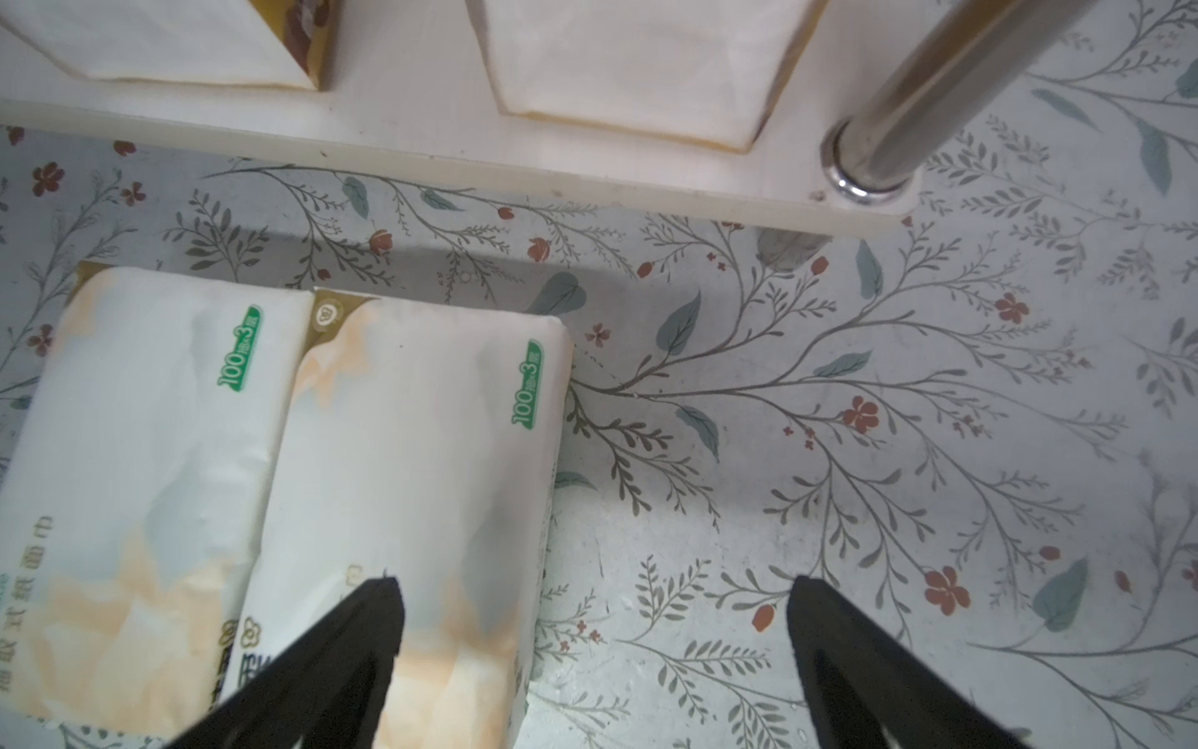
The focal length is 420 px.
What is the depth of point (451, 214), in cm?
21.2
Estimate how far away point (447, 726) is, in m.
0.122
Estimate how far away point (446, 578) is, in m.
0.127
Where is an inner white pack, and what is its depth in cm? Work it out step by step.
Location: (422, 435)
Edge pixels: (268, 507), (544, 543)
Apparent span = sqrt((544 - 268)^2 + (543 - 507)^2) = 278 px
True span ≈ 8.9 cm
Distance = focal length * true span / apparent span = 420 * 8.9 / 278 = 13.4 cm
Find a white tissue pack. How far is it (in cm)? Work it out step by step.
Location: (680, 68)
Edge pixels: (490, 75), (789, 75)
Apparent span = 789 - 490 = 299 px
True span ≈ 8.5 cm
Distance = focal length * true span / apparent span = 420 * 8.5 / 299 = 11.9 cm
